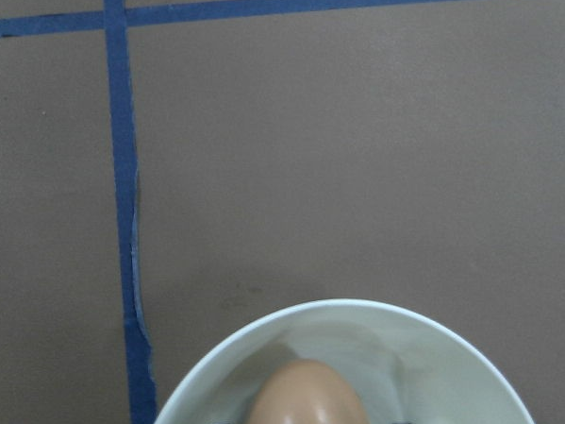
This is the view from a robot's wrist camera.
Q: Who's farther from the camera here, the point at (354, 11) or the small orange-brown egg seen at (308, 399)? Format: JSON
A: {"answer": "point at (354, 11)"}
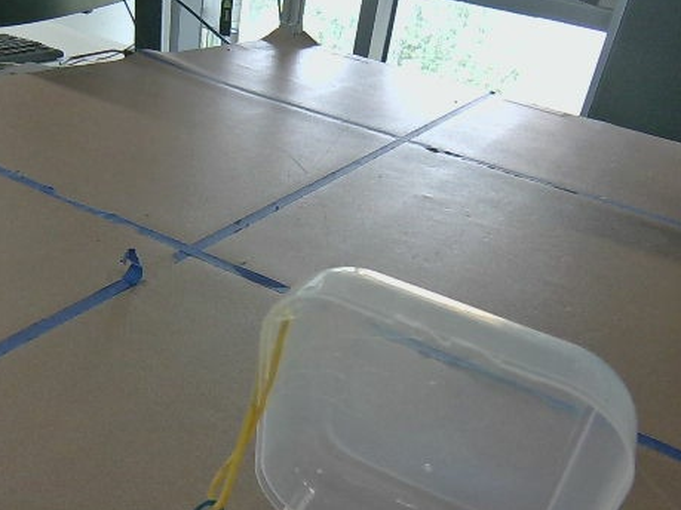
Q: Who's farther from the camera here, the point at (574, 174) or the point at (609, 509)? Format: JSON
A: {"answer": "point at (574, 174)"}
